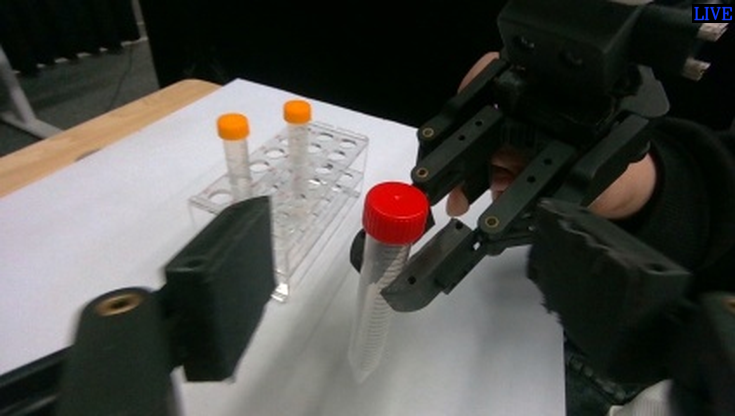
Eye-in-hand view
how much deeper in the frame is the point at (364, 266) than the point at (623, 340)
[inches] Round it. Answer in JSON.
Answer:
{"value_in": 3}
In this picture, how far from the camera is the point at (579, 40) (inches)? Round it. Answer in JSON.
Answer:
{"value_in": 5}
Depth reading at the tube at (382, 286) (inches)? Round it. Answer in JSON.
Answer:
{"value_in": 6}
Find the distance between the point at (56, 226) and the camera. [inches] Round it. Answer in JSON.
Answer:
{"value_in": 13}
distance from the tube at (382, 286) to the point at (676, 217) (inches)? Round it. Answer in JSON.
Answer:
{"value_in": 7}
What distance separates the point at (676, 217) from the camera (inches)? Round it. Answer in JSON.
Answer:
{"value_in": 8}
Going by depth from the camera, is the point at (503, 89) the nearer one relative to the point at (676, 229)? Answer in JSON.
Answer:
{"value": true}
